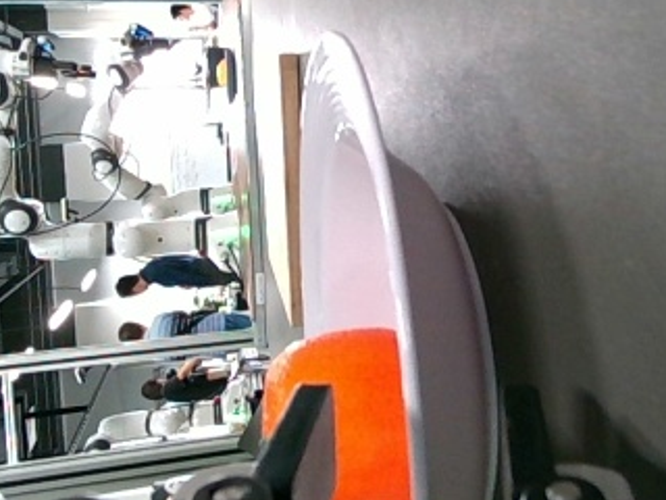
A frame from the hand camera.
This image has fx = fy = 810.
Estimate how far from the lens pixel (x=523, y=211) is. Answer in m. Digits only.

0.186

Tell me how far into the scene pixel (x=538, y=123) sits, measured from the camera. Answer in m. Digits only.

0.172

For this image, determine the depth of pixel (x=635, y=44). Answer in m. Digits only.

0.127

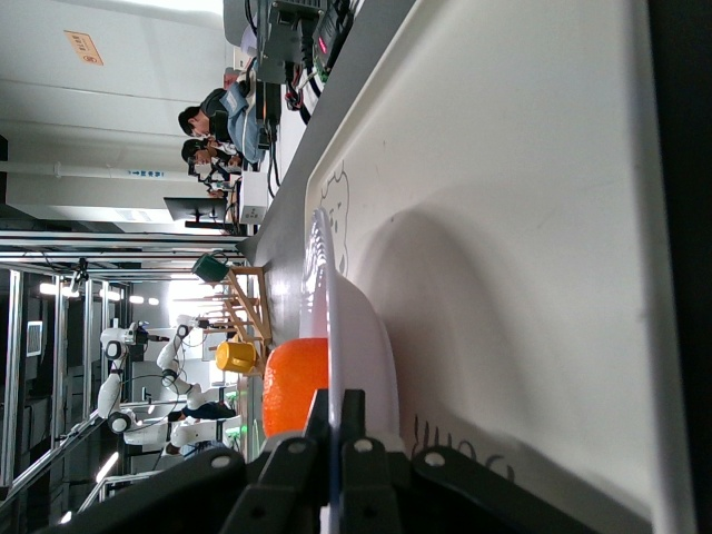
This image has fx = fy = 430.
Estimate how far from the lens pixel (x=382, y=300) is. Answer in m. Digits only.

0.244

Tell me how far into the scene pixel (x=661, y=497) sits, measured from the camera. Answer in m. Digits only.

0.084

For this image, determine the depth of pixel (x=626, y=413). Answer in m. Digits only.

0.091

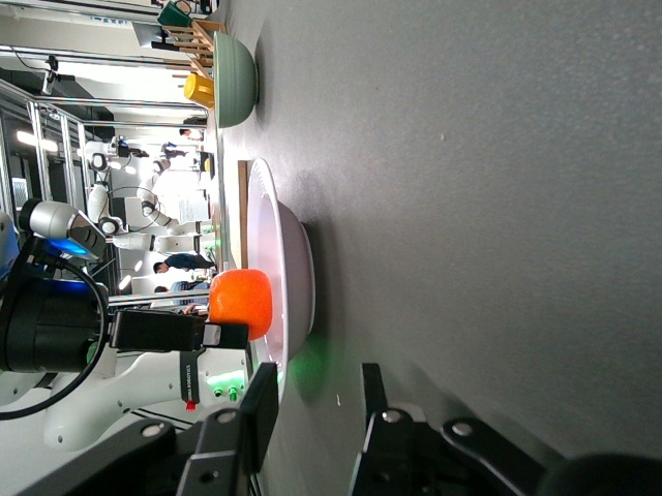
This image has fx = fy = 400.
Estimate how far from the lens pixel (x=227, y=360) is. Answer in m. Digits only.

0.868

Tell me how far into the scene pixel (x=509, y=332) sits, measured from the camera. Answer in m. Digits only.

0.115

For this image, determine the depth of pixel (x=340, y=22). Answer in m. Digits only.

0.234

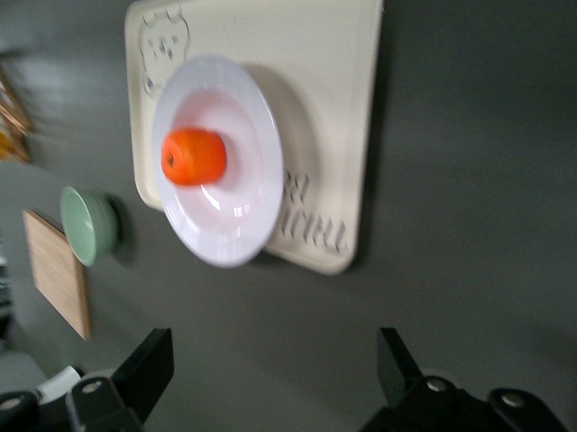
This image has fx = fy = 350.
Estimate how far from the lens pixel (x=315, y=368) is. Answer in m. Digits only.

0.383

Tell me how far into the scene pixel (x=311, y=96) sits, measured from the camera. Answer in m. Digits only.

0.317

For this image, determine the depth of pixel (x=301, y=46). Answer in m. Digits only.

0.314

